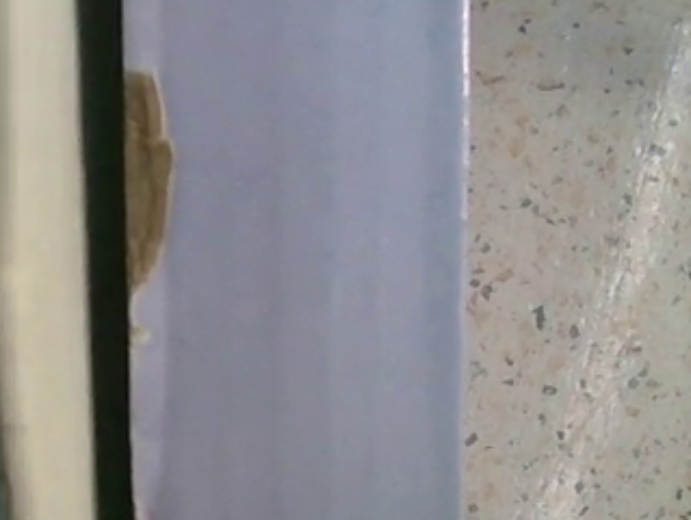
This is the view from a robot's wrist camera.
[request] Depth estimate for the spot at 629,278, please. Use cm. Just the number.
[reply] 21.0
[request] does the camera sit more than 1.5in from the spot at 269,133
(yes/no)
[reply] Yes.
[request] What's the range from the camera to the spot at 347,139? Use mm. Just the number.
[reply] 66
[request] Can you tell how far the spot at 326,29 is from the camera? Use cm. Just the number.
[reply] 6.5
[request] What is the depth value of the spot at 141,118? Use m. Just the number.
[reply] 0.062
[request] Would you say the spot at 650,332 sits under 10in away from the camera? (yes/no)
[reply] Yes.
